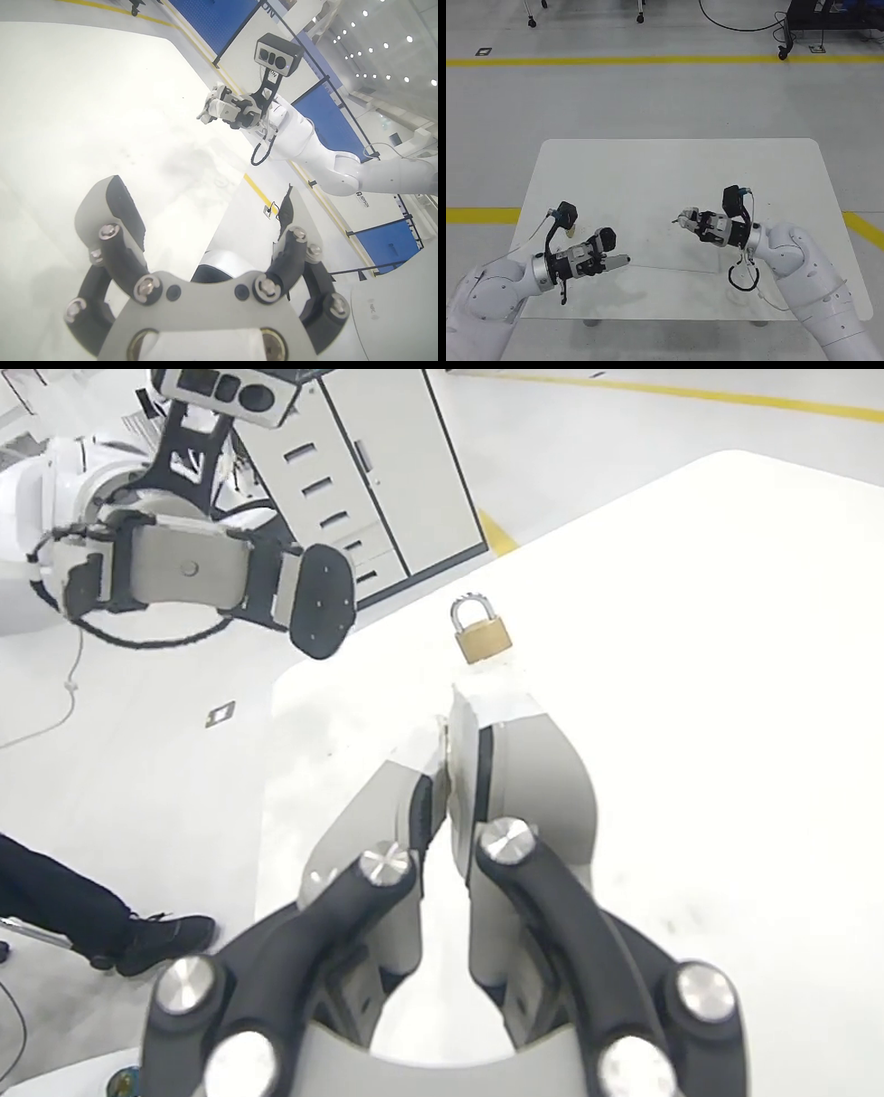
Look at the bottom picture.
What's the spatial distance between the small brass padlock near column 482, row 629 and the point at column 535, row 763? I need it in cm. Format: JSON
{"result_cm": 39.1}
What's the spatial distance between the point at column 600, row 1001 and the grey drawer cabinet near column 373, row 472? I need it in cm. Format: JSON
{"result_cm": 240.1}
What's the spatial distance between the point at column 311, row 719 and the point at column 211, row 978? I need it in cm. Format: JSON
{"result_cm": 47.8}
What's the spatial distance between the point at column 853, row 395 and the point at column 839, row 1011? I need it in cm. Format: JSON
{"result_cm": 306.5}
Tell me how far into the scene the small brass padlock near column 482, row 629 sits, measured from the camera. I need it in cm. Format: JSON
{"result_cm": 47.7}
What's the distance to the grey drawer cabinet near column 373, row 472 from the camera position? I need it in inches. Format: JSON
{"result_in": 85.2}
